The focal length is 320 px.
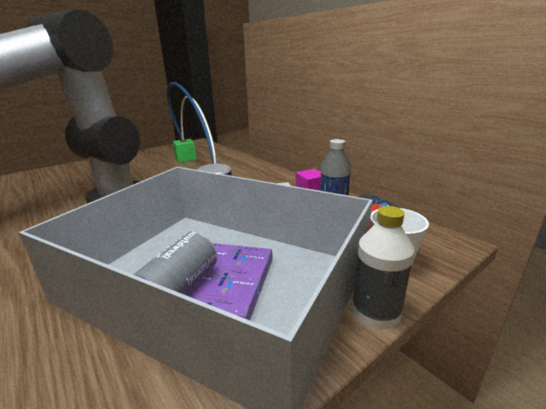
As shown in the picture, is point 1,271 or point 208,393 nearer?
point 208,393

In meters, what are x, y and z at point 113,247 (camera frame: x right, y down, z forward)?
(-0.278, 0.075, 0.557)

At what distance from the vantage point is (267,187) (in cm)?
57.1

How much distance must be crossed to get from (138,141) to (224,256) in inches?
15.58

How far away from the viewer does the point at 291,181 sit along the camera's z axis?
0.905 m

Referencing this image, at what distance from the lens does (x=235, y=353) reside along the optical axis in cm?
29.6

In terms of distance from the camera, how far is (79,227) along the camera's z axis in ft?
1.623

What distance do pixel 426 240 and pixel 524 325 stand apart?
1.070 meters

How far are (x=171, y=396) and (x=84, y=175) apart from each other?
865 millimetres

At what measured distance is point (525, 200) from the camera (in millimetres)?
739

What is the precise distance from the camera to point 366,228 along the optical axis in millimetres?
488

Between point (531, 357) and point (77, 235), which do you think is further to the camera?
point (531, 357)

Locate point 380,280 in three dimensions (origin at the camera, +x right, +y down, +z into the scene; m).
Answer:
(0.130, 0.092, 0.382)

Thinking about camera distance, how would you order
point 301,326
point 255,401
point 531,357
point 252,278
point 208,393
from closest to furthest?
point 301,326, point 255,401, point 208,393, point 252,278, point 531,357

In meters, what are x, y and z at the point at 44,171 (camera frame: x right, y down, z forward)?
(-0.742, -0.107, 1.035)

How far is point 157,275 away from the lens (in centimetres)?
39.3

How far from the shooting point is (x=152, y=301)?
330mm

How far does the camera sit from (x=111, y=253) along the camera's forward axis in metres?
0.554

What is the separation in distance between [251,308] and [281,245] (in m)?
0.182

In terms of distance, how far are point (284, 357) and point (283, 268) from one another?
26.7cm

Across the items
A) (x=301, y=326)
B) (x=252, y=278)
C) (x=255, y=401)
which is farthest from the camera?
(x=252, y=278)

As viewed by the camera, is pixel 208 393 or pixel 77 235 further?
pixel 77 235

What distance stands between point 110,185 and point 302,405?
0.627m
